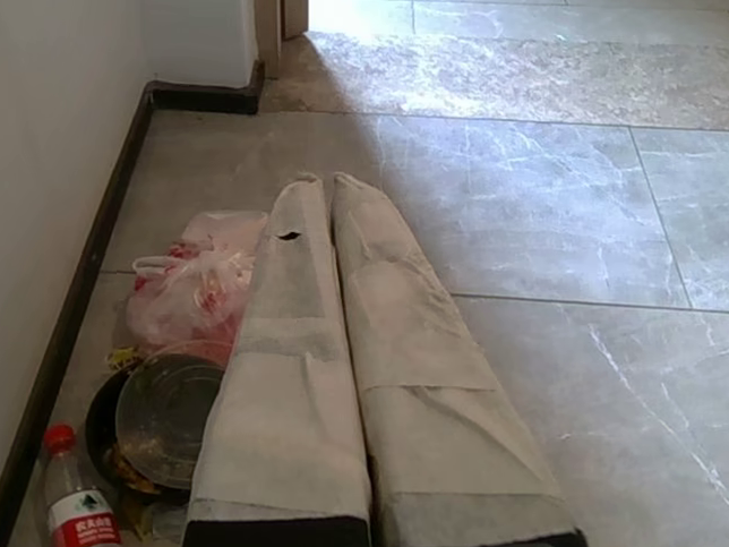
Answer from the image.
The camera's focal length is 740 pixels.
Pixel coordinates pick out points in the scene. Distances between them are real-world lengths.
Please estimate how far the point at (358,9) lies from the point at (114,210). Roughly is fine.
0.70 metres.
How far is the point at (643,76) located from the point at (509,313)? Roughly is fine.
0.61 metres.
From the camera, how far is the point at (643,76)? Roughly is fine.
1.34 metres.
distance camera the point at (220,73)
Roughly is fine.
1.17 metres.
Tell me the distance from the viewpoint to the point at (116,254). Roughly is fine.
1.00 metres.
Is the point at (266,54) nearer the camera than the point at (358,9), or is it the reverse?
The point at (266,54).
depth from camera for the point at (114,210)
Roughly is fine.
1.03 metres.
What depth does the camera see the point at (509,313) at? Roughly is fine.
0.98 metres.
